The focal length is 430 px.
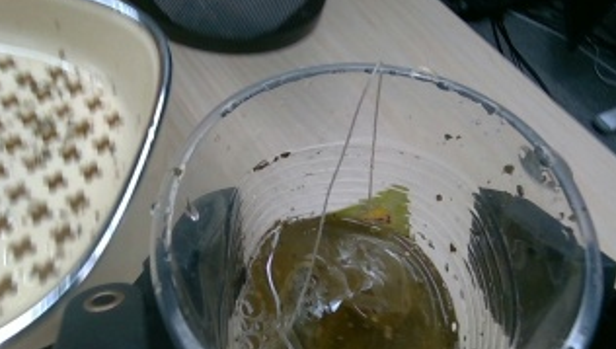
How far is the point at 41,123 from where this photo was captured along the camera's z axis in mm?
163

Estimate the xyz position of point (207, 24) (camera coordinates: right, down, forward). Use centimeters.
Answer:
(-7.9, -11.9, 34.2)

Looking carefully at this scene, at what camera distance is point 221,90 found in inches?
13.07

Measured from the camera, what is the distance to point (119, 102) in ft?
0.576

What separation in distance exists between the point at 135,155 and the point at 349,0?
352 millimetres

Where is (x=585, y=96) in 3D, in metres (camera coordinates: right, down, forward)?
(1.091, -0.306, 1.634)

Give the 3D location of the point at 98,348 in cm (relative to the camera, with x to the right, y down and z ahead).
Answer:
(-2.7, 2.3, 5.5)

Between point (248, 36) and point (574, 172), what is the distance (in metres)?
0.304

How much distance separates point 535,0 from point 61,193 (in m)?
2.282

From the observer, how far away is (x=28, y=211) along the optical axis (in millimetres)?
142

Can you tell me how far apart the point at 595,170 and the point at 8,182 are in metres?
0.426

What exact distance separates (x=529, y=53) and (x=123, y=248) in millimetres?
1878

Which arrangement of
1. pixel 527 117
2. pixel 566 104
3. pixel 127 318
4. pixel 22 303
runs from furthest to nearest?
pixel 566 104 → pixel 527 117 → pixel 22 303 → pixel 127 318

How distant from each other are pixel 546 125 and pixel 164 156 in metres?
0.342

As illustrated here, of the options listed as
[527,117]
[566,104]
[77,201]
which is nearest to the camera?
[77,201]

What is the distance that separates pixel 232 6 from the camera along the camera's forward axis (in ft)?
1.095

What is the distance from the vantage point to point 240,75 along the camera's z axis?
34.6 centimetres

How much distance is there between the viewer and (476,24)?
1769 millimetres

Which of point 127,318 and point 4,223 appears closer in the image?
point 127,318

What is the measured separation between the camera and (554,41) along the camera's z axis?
1828 millimetres

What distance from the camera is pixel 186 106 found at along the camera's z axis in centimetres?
31.5

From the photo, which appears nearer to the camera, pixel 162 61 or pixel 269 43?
pixel 162 61

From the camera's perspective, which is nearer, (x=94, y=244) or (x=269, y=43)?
(x=94, y=244)
